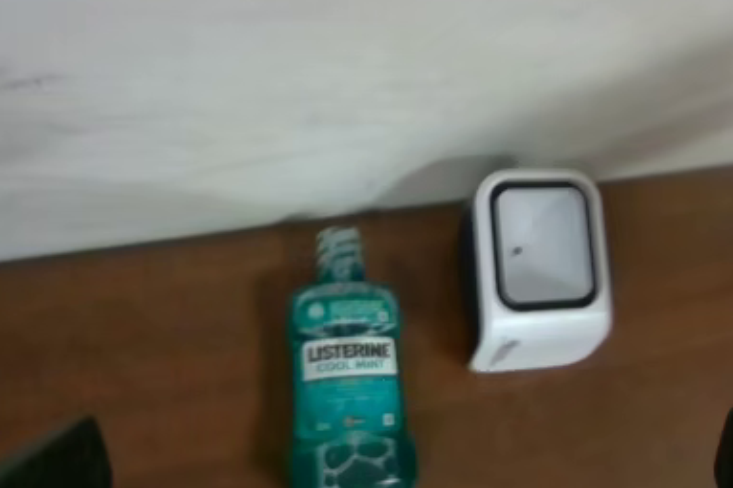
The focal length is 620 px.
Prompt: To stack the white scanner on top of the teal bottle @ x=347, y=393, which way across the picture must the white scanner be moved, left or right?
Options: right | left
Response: left

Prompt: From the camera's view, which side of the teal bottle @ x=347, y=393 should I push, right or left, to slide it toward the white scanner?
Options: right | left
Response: left

